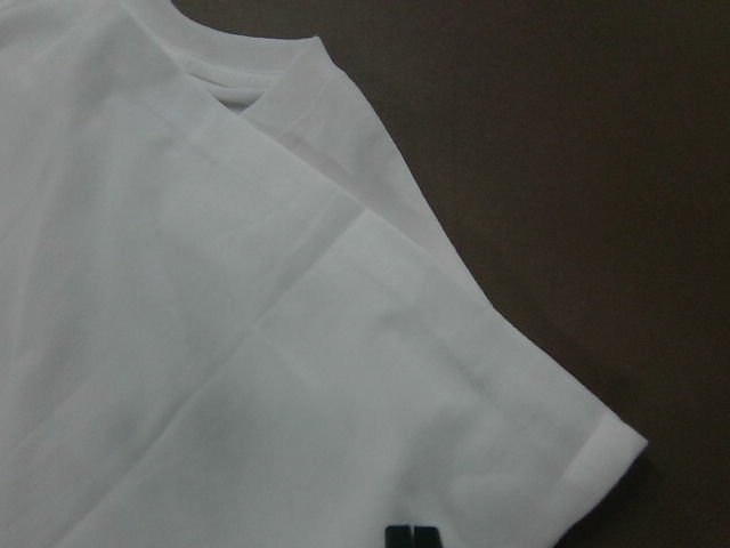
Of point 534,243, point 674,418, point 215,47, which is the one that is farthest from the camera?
point 215,47

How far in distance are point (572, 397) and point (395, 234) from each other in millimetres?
83

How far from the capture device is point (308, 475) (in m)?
0.186

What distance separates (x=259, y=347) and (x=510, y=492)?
0.334 ft

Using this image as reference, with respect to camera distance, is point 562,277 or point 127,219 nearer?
point 562,277

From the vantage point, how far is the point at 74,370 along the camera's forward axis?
0.217 m

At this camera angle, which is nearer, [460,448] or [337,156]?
[460,448]

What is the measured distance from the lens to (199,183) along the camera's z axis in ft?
0.733

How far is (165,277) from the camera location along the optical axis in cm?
21.7

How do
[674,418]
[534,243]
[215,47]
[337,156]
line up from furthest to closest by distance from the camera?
[215,47] → [337,156] → [534,243] → [674,418]

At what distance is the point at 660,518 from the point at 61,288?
243 millimetres

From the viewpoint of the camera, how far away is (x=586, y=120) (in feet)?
0.663

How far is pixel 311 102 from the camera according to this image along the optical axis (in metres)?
0.226

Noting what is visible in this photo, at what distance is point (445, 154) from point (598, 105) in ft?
0.199

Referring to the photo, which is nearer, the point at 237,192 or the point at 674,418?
the point at 674,418

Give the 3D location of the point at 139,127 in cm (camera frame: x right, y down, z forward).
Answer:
(-10.2, -6.5, 23.6)

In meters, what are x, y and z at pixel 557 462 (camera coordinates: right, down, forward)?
(0.061, 0.061, 0.167)

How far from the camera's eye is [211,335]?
8.16 inches

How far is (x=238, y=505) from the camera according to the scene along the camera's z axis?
0.624 feet

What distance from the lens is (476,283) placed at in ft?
0.637

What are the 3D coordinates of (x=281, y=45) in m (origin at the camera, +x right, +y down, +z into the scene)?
(-0.039, -0.104, 0.241)

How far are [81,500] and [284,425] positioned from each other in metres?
0.087

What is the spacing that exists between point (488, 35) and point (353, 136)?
71mm
